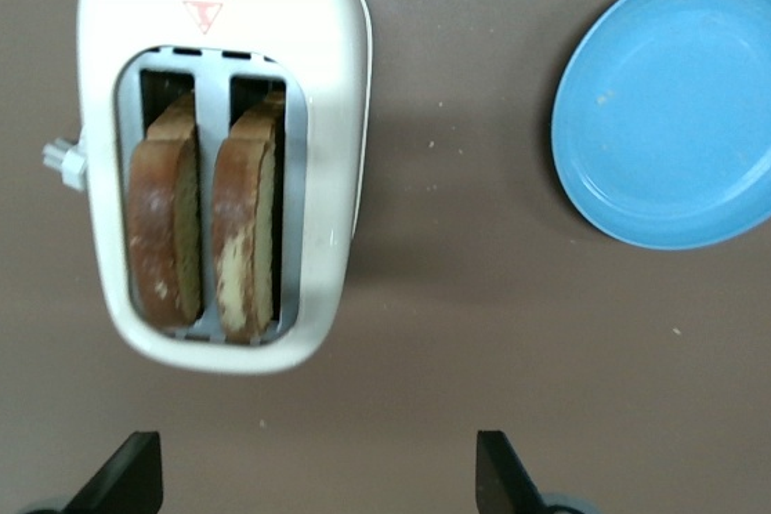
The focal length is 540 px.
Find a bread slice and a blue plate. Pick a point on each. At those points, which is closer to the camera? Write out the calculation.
Bread slice: at (163, 174), depth ≈ 22.6 cm
Blue plate: at (673, 112), depth ≈ 38.3 cm
Depths: 22.6 < 38.3
Answer: bread slice
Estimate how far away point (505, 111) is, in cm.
39.6
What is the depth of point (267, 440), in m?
0.52
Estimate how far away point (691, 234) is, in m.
0.41
